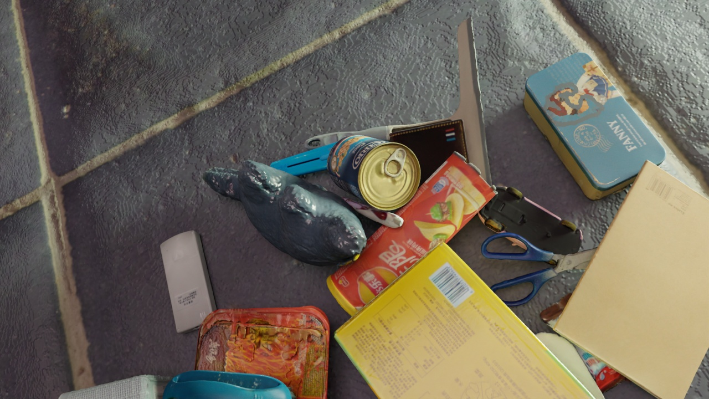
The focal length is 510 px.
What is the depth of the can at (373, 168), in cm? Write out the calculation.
Edge pixels: (327, 170), (420, 170)
True size parallel to the image plane ≈ 11.1 cm
Size in pixels = 420 − 327 = 93 px
Depth = focal length × true size / size in pixels = 510 × 11.1 / 93 = 60.9 cm
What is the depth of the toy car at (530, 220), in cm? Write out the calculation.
Edge pixels: (491, 199), (577, 252)
True size parallel to the image plane ≈ 11.9 cm
Size in pixels = √((577 − 491)² + (252 − 199)²) = 101 px
Depth = focal length × true size / size in pixels = 510 × 11.9 / 101 = 60.1 cm
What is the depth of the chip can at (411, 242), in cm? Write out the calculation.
Edge pixels: (478, 169), (342, 306)
True size parallel to the image plane ≈ 22.5 cm
Size in pixels = √((478 − 342)² + (306 − 169)²) = 193 px
Depth = focal length × true size / size in pixels = 510 × 22.5 / 193 = 59.5 cm
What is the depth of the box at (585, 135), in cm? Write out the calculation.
Edge pixels: (551, 65), (632, 182)
True size parallel to the image plane ≈ 17.0 cm
Size in pixels = √((632 − 551)² + (182 − 65)²) = 142 px
Depth = focal length × true size / size in pixels = 510 × 17.0 / 142 = 61.1 cm
